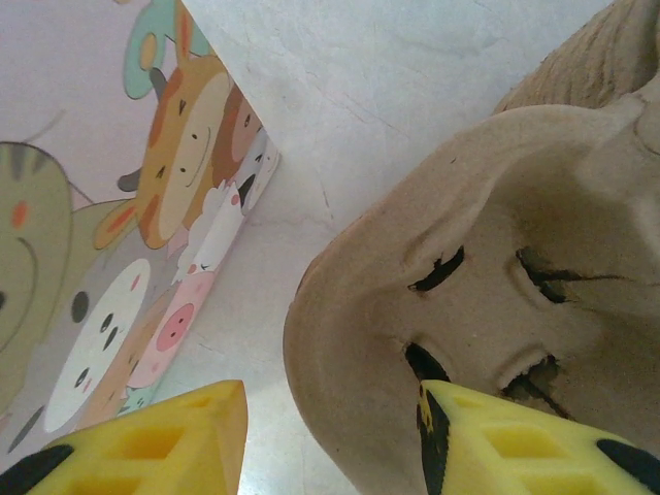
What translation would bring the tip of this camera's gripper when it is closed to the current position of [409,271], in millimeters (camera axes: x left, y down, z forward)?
(-21, -29, 13)

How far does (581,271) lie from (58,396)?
0.481 ft

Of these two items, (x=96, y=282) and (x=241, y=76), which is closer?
(x=96, y=282)

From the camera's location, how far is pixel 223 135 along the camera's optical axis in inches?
5.45

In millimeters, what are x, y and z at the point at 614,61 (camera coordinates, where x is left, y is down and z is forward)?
(-80, -52, 111)

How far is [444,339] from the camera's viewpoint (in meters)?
0.143

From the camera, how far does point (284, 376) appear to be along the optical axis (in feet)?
0.802

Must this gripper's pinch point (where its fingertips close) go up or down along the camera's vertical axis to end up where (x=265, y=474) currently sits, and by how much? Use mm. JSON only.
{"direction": "down", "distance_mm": 103}

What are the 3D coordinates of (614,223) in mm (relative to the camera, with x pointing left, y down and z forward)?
(-74, -7, 103)

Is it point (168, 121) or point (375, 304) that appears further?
point (375, 304)

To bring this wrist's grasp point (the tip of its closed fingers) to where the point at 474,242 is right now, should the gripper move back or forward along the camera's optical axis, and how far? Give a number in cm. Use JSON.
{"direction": "forward", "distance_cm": 4.5}

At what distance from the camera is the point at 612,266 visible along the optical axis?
4.30 inches

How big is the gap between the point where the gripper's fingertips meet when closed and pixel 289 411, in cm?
16.6

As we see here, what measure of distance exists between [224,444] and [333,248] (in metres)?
0.052

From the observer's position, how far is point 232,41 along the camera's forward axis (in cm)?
24.3

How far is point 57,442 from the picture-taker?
0.214 ft

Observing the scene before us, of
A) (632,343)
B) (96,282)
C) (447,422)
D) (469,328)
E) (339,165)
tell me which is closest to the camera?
(447,422)

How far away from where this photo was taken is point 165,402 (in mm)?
78

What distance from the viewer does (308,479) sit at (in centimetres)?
24.5

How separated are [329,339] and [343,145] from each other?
6.32 inches

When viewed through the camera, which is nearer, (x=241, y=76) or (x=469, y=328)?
(x=469, y=328)

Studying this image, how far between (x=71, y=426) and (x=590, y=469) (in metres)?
0.130

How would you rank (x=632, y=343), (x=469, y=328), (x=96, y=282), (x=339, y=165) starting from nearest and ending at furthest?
(x=96, y=282) < (x=632, y=343) < (x=469, y=328) < (x=339, y=165)

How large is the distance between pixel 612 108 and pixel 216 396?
0.115 meters

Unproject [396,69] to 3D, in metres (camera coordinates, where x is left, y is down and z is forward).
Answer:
(-0.043, -0.107, 0.241)

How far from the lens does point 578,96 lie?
12.4 centimetres

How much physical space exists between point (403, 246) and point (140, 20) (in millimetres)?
74
